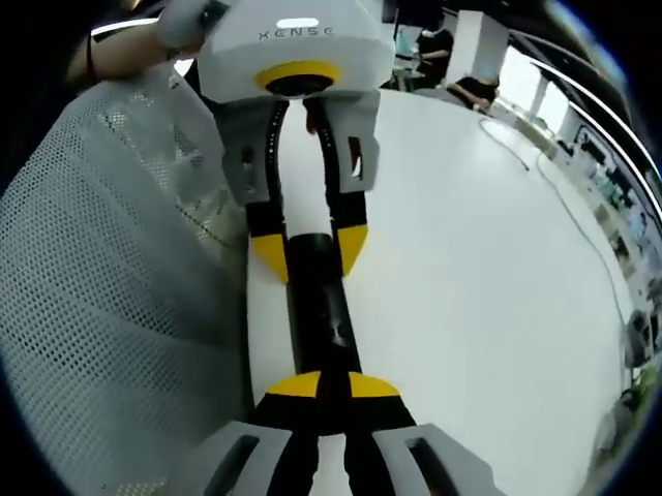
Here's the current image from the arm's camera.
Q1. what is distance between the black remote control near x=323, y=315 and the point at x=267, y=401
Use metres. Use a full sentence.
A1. Going straight from the black remote control near x=323, y=315 to the point at x=267, y=401 covers 0.08 m.

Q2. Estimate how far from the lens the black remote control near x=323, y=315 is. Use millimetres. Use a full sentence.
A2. From where the picture was taken, the black remote control near x=323, y=315 is about 141 mm away.

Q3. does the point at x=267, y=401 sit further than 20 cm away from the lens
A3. nope

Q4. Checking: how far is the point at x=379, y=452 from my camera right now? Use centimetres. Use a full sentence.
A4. The point at x=379, y=452 appears at a camera distance of 4 cm.

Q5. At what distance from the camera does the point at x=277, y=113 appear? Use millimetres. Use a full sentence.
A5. The point at x=277, y=113 appears at a camera distance of 93 mm.

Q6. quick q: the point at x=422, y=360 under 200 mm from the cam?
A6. yep

